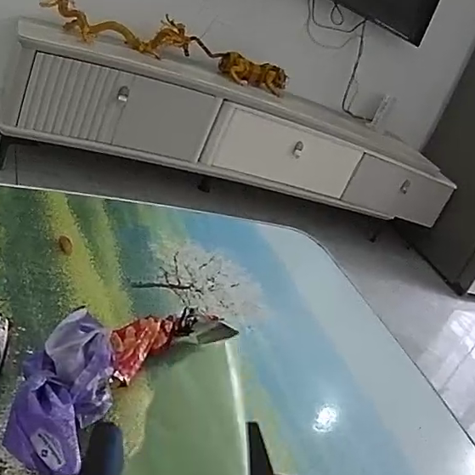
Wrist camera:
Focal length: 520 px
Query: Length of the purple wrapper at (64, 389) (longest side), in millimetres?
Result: It comes to about 79 mm.
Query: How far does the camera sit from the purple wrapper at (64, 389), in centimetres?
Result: Its depth is about 24.9 cm.
